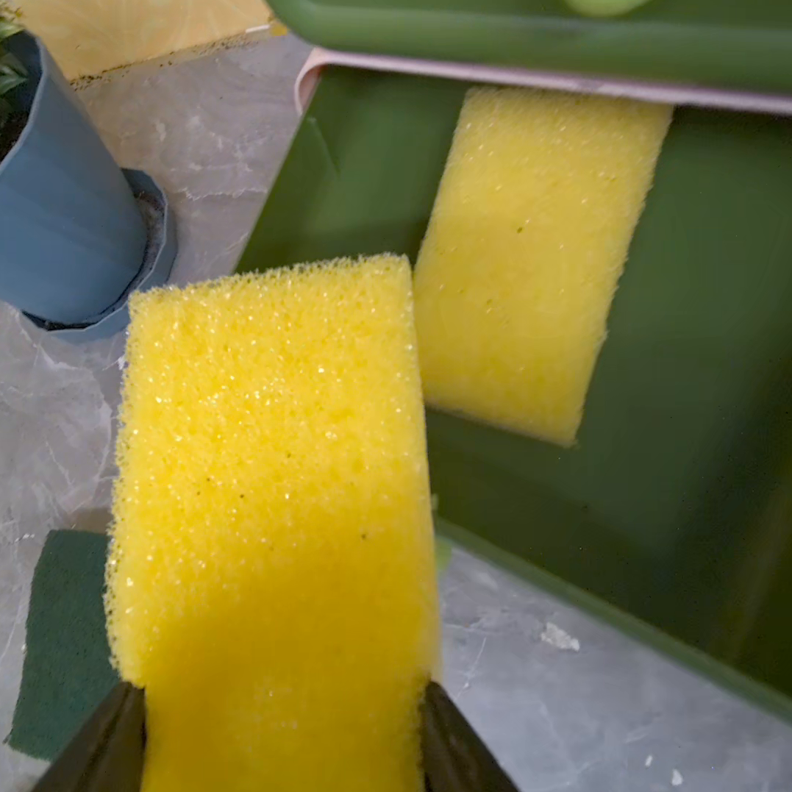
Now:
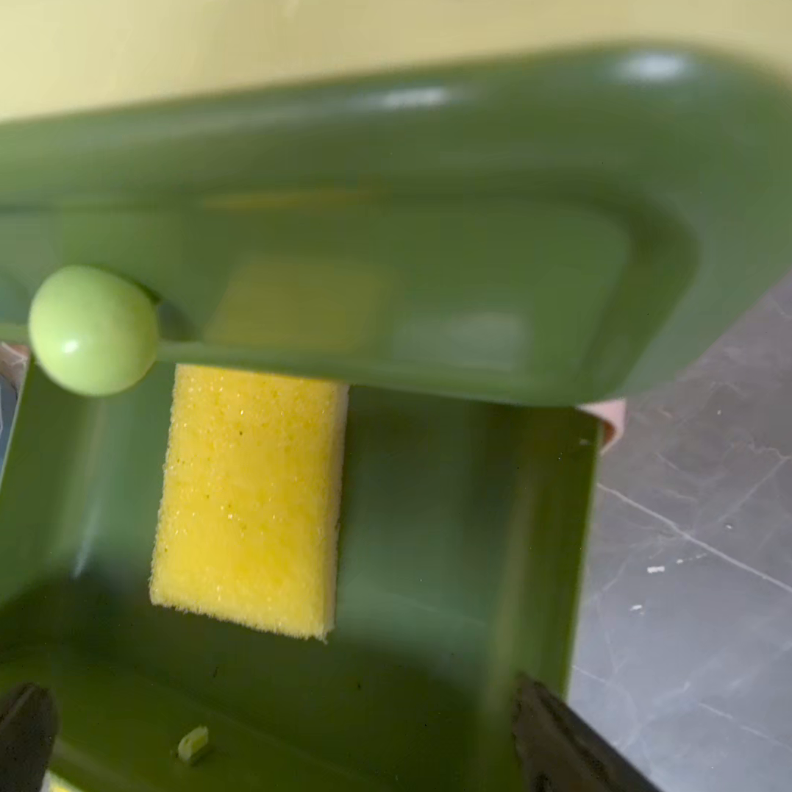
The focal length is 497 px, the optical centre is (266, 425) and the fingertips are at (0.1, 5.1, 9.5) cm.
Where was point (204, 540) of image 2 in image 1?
[456, 324]
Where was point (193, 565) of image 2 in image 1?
[439, 348]
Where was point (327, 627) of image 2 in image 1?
[580, 437]
